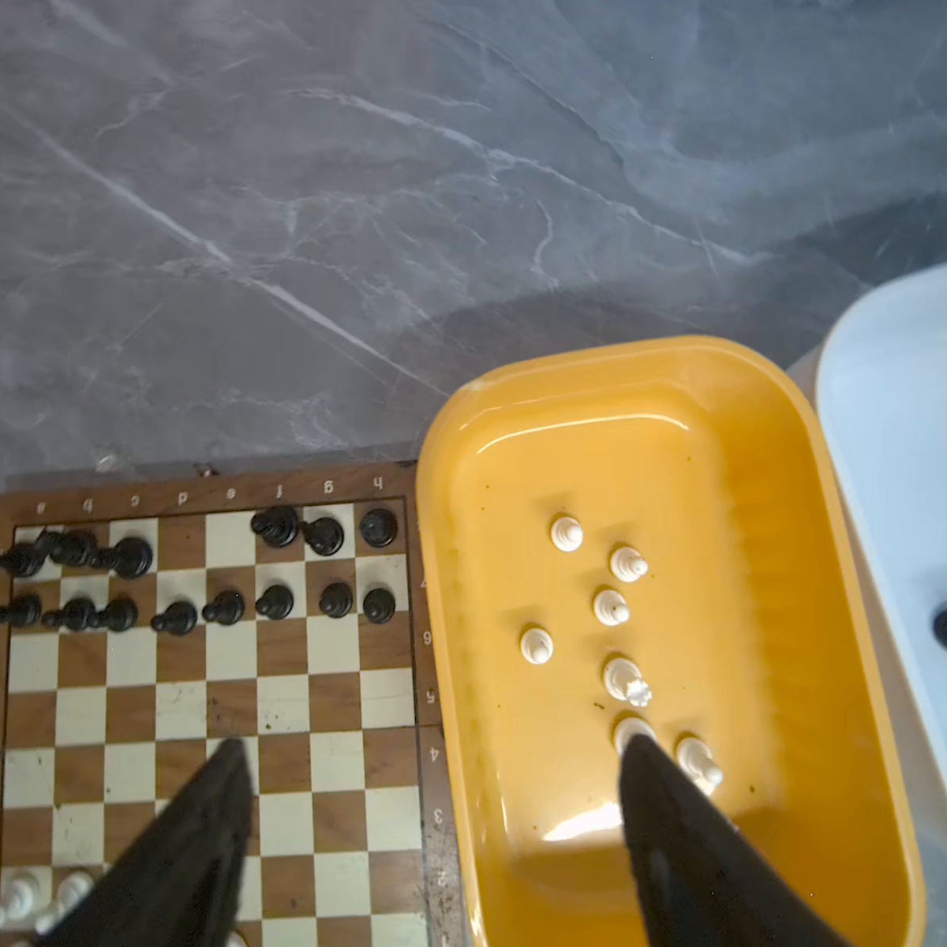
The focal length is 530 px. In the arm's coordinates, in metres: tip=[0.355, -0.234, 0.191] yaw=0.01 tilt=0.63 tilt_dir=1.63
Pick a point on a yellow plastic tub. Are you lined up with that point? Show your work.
Yellow plastic tub: at (664, 442)
Going straight down, the gripper lands at: (445, 655)
Offset right in the image ≈ 0.114 m
Offset up in the image ≈ 0.090 m
Image right, in the arm's axes = (cos(yaw), sin(yaw)) = (cos(0.01), sin(0.01)) = (1.000, 0.010)
Image up, in the arm's axes = (-sin(yaw), cos(yaw)) = (-0.010, 1.000)
Move = offset right · image right + offset up · image up = 0.114 · (1.000, 0.010) + 0.090 · (-0.010, 1.000) = (0.113, 0.091) m
Target = tip + move = (0.355, -0.234) + (0.113, 0.091) = (0.468, -0.143) m
Distance to move = √(0.113² + 0.091²) = 0.145 m
Lined up (within 0.02 m)? 0.145 ≥ 0.02, so no
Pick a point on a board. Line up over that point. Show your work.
Board: at (102, 712)
Going straight down, the gripper lands at: (445, 655)
Offset right in the image ≈ -0.170 m
Offset up in the image ≈ -0.033 m
Image right, in the arm's axes = (cos(yaw), sin(yaw)) = (cos(0.01), sin(0.01)) = (1.000, 0.010)
Image up, in the arm's axes = (-sin(yaw), cos(yaw)) = (-0.010, 1.000)
Move = offset right · image right + offset up · image up = -0.170 · (1.000, 0.010) + (-0.033) · (-0.010, 1.000) = (-0.170, -0.035) m
Target = tip + move = (0.355, -0.234) + (-0.170, -0.035) = (0.185, -0.269) m
Distance to move = √((-0.170)² + (-0.035)²) = 0.174 m
Lined up already (within 0.02 m)? 0.174 ≥ 0.02, so no
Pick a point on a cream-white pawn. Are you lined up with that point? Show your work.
Cream-white pawn: at (17, 902)
Going straight down, the gripper lands at: (445, 655)
Offset right in the image ≈ -0.198 m
Offset up in the image ≈ -0.110 m
Image right, in the arm's axes = (cos(yaw), sin(yaw)) = (cos(0.01), sin(0.01)) = (1.000, 0.010)
Image up, in the arm's axes = (-sin(yaw), cos(yaw)) = (-0.010, 1.000)
Move = offset right · image right + offset up · image up = -0.198 · (1.000, 0.010) + (-0.110) · (-0.010, 1.000) = (-0.197, -0.112) m
Target = tip + move = (0.355, -0.234) + (-0.197, -0.112) = (0.158, -0.346) m
Distance to move = √((-0.197)² + (-0.112)²) = 0.227 m
Lined up (within 0.02 m)? 0.227 ≥ 0.02, so no
